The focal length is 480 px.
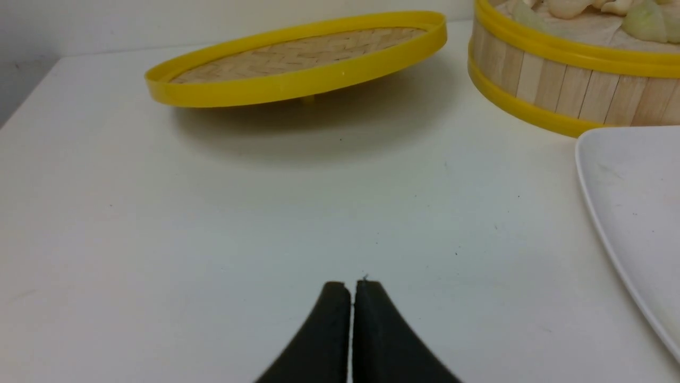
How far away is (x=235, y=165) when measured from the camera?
376 mm

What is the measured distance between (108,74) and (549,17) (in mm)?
452

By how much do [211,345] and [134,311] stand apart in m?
0.055

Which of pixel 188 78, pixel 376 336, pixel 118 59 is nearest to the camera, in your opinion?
pixel 376 336

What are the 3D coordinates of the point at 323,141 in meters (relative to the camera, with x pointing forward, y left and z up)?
(0.394, 0.015, 0.046)

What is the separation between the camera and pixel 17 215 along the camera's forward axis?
0.345 metres

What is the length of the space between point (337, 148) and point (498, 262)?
0.159 metres

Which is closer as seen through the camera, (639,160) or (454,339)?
(454,339)

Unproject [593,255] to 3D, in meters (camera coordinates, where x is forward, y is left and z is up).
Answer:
(0.287, -0.150, -0.035)

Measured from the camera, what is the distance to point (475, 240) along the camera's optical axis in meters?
0.302

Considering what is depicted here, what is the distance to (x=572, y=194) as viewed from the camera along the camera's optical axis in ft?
1.078

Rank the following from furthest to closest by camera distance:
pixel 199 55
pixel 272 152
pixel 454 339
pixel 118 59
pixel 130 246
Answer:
pixel 118 59, pixel 199 55, pixel 272 152, pixel 130 246, pixel 454 339

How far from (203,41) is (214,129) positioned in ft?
0.606

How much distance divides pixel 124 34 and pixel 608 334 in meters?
0.539

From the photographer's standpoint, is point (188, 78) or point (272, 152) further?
point (188, 78)

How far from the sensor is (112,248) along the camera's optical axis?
0.315 metres

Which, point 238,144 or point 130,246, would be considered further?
point 238,144

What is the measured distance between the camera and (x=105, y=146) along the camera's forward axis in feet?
1.331

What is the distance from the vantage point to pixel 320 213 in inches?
12.98

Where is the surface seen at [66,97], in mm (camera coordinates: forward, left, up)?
(475, 271, 98)

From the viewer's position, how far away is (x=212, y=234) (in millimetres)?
320

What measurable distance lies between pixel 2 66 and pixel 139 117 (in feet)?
0.808

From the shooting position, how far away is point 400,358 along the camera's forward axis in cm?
8.1
